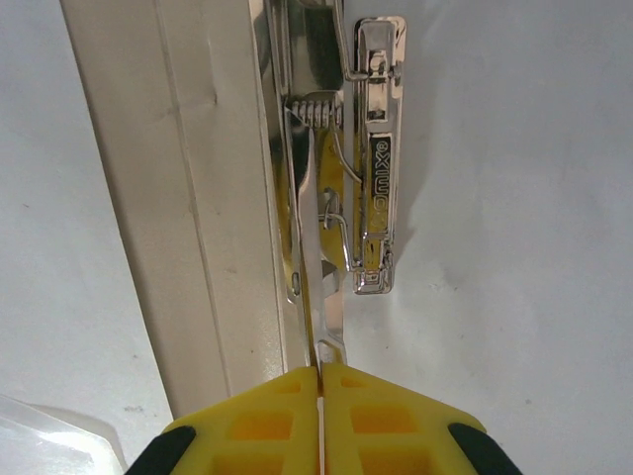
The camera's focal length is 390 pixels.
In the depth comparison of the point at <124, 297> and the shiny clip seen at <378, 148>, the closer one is the shiny clip seen at <378, 148>.
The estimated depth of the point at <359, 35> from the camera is 8 cm.
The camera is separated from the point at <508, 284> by 11 cm.
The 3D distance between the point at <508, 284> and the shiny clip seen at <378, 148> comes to 6 cm.
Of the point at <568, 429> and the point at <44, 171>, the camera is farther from the point at <568, 429>.
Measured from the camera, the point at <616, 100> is 9 cm away.
